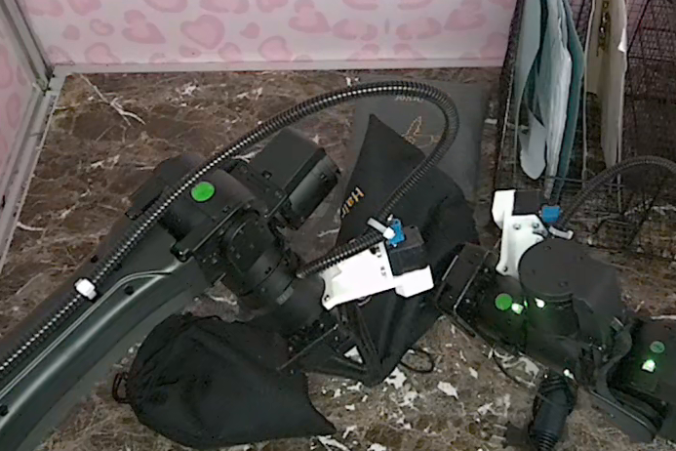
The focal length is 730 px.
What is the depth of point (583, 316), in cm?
55.4
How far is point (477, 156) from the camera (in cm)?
111.3
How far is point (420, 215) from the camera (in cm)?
73.2
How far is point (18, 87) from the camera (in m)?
1.226
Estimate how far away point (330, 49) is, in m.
1.259
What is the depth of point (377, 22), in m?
1.214
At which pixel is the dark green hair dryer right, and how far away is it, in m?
(554, 394), 0.848 m
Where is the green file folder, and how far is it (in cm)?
(554, 119), 92.0 cm
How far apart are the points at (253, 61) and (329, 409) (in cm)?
61.8
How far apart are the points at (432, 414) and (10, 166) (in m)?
0.764
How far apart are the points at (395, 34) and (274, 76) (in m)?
0.216
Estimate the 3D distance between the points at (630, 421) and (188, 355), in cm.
49.0
